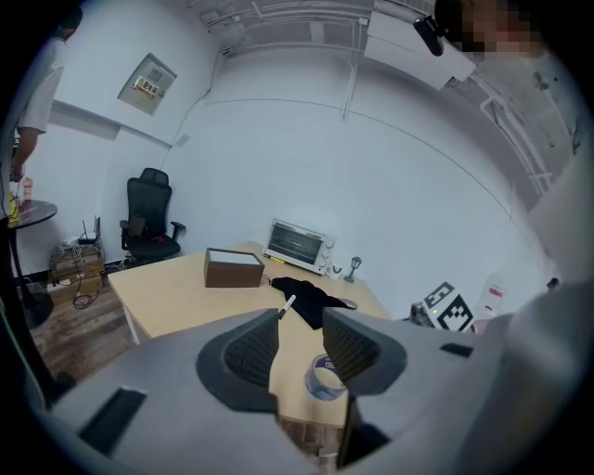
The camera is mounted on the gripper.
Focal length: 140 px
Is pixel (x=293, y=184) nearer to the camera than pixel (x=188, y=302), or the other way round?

Pixel (x=188, y=302).

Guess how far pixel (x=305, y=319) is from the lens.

Roughly 416 mm.

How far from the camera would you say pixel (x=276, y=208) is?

Roughly 1129 mm.

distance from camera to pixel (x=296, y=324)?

Roughly 389 mm.

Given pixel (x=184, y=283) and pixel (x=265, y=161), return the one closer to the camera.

Pixel (x=184, y=283).

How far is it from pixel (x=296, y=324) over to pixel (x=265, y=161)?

Roughly 1205 mm.

